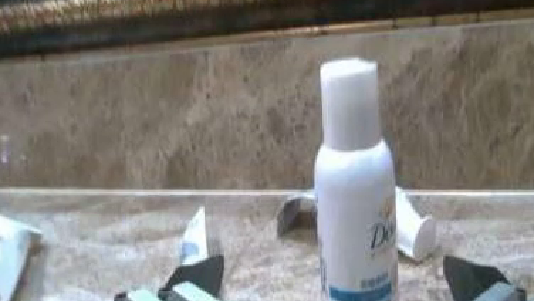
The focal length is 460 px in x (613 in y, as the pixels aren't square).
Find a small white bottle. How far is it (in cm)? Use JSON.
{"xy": [355, 169], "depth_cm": 20.7}
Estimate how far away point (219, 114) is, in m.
0.499
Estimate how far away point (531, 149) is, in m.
0.418
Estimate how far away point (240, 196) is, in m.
0.496
